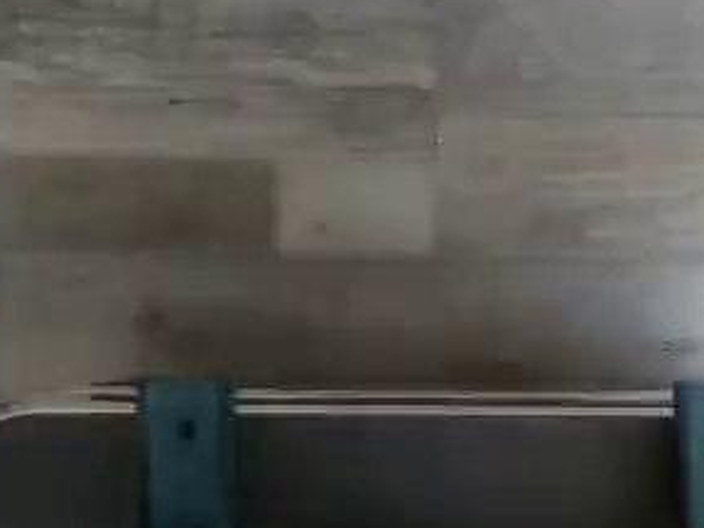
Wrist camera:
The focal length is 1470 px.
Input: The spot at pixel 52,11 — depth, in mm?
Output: approximately 988 millimetres
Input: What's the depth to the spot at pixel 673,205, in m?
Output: approximately 0.982 metres
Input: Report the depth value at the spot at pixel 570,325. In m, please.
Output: approximately 0.985 metres
